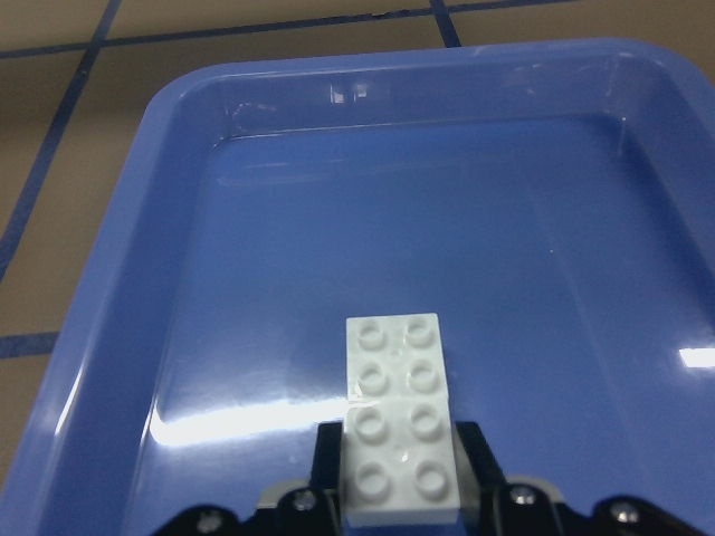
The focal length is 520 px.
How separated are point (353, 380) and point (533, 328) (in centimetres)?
7.6

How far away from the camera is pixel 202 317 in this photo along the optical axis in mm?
210

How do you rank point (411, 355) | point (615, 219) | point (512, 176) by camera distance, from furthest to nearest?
point (512, 176)
point (615, 219)
point (411, 355)

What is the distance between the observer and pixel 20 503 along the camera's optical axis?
138 mm

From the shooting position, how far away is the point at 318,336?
20.1cm

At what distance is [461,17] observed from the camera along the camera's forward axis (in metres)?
0.348

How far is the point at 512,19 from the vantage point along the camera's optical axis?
0.343 meters

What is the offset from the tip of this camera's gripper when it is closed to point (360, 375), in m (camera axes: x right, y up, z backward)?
(-0.012, 0.023, -0.006)

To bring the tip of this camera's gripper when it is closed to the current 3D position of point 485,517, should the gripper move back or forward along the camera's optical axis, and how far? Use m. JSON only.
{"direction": "back", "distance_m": 0.040}

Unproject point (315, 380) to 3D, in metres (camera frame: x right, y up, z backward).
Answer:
(-0.016, -0.041, -0.190)

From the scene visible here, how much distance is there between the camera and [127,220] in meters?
0.204

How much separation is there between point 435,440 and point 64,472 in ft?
0.348

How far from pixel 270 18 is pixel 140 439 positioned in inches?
11.73

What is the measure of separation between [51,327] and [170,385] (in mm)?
63

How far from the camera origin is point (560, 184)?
24.4 cm

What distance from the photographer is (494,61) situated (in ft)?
0.858

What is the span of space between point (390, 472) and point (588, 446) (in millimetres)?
70

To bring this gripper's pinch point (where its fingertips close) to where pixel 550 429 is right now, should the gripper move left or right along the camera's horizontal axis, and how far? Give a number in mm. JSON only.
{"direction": "right", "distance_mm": 52}

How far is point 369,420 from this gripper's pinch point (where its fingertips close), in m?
0.016

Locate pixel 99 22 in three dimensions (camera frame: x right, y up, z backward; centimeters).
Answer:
(-18.8, 17.8, -37.5)

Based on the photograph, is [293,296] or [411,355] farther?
[293,296]

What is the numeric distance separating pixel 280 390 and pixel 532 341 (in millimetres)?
95

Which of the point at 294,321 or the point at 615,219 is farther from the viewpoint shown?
the point at 615,219

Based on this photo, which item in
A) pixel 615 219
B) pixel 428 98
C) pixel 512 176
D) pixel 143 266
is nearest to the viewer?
pixel 143 266

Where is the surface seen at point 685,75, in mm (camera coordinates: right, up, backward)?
(153, 91, -243)

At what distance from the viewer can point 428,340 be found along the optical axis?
17.3cm

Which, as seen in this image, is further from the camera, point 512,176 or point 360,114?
point 360,114
